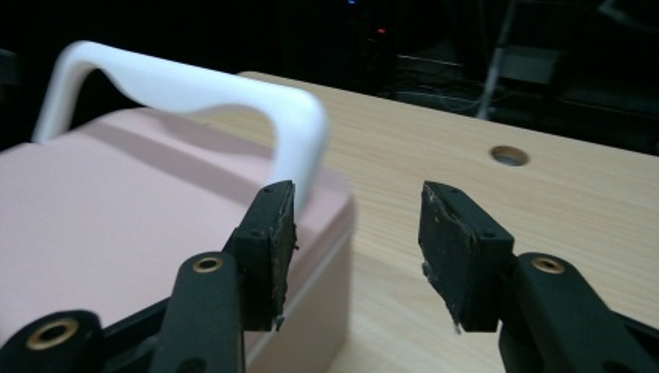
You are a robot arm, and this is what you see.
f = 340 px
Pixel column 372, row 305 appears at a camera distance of 29 cm.
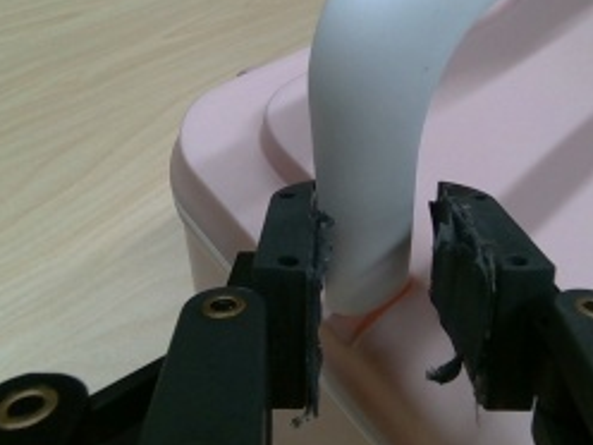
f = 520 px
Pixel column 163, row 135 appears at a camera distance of 33 cm.
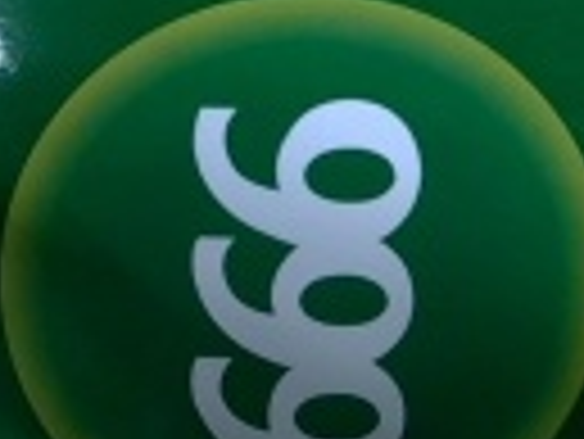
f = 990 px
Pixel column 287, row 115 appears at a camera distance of 8 cm.
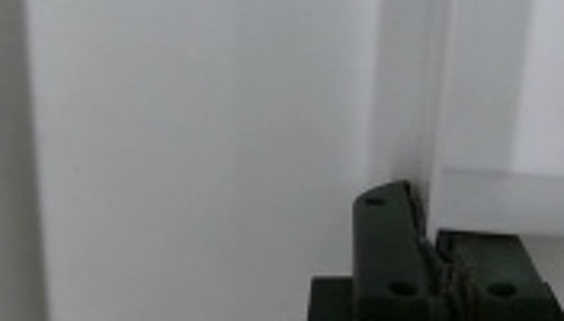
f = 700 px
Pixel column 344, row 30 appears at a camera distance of 13 cm.
